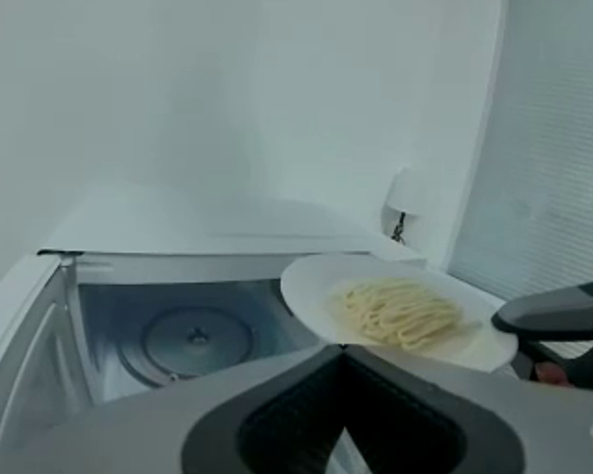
Prompt: Camera-wise, the surface at [309, 242] or the surface at [320, 88], which is closer?
Response: That would be the surface at [309, 242].

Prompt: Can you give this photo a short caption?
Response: Plate of noodles by an open microwave

Prompt: depth from camera for the bare turntable at [188, 342]
Measure in centimeters.
Response: Its depth is about 43.3 cm.

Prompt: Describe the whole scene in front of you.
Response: A white plate holding pale noodles is held up beside an open white microwave, whose round turntable is empty. Behind them is a plain white wall with a small white lamp, and a finely lined covering is on the right. Dark gripper parts show at the bottom and right of the view.

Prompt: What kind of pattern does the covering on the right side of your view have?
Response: Fine horizontal lines

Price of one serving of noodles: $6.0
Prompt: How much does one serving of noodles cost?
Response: $6.0

